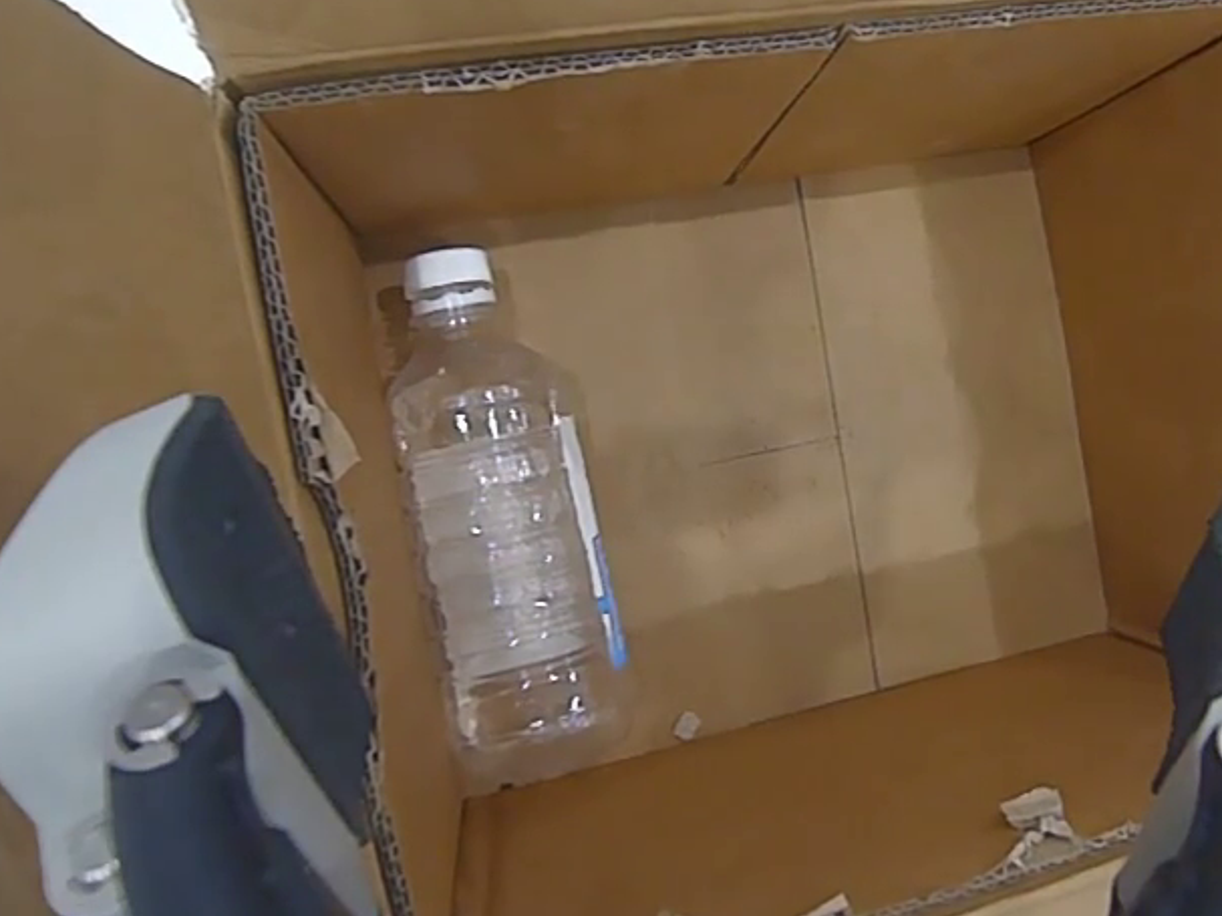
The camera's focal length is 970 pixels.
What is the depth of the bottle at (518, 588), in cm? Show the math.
Real size ≈ 18.3 cm
Endpoints: (453, 251), (555, 774)
Apparent size = √((555 − 453)² + (774 − 251)²) = 533 px
Depth = focal length × real size / apparent size = 970 × 18.3 / 533 = 33.3 cm
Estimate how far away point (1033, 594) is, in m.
0.428
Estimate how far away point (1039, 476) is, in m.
0.429
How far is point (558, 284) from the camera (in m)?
0.381
